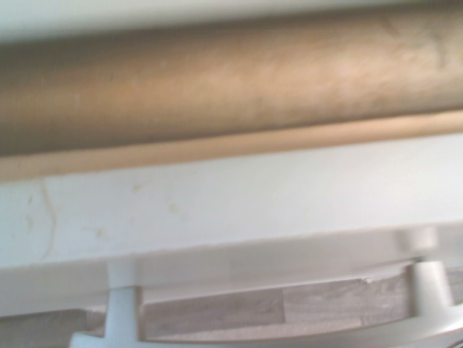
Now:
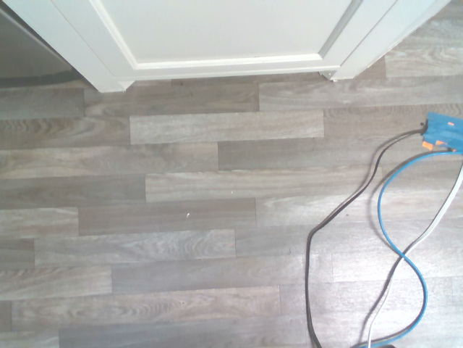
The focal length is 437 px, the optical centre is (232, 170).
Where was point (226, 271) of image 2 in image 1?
out of view
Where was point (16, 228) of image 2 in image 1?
out of view
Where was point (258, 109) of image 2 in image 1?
[284, 321]
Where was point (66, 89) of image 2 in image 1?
[67, 311]
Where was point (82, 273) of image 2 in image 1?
out of view
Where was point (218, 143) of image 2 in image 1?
out of view
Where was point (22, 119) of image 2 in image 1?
out of view
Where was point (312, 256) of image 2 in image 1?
out of view
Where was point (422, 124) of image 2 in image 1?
out of view
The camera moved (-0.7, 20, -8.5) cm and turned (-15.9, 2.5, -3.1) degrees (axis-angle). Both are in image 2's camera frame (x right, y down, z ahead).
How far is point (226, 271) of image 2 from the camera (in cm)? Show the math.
Same point in image 1: out of view, so can't triangulate
Depth ≈ 99.2 cm
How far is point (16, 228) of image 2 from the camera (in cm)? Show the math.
Same point in image 1: out of view, so can't triangulate
Depth ≈ 98.3 cm
